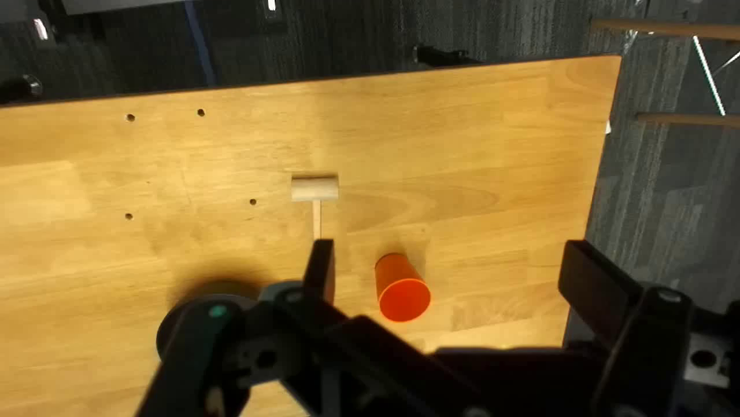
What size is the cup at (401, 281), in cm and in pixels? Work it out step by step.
Real size ≈ 10.1 cm
Edges: (396, 252), (408, 321)
Size in the image = √((408 - 396)² + (321 - 252)²) = 70 px
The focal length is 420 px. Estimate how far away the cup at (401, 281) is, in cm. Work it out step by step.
Distance = focal length · real size / size in the image = 420 · 10.1 / 70 = 60.6 cm
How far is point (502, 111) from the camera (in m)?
0.579
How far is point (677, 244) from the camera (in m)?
1.895
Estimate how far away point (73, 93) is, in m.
1.210
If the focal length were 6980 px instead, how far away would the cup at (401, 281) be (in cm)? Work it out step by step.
Distance = focal length · real size / size in the image = 6980 · 10.1 / 70 = 1007.1 cm
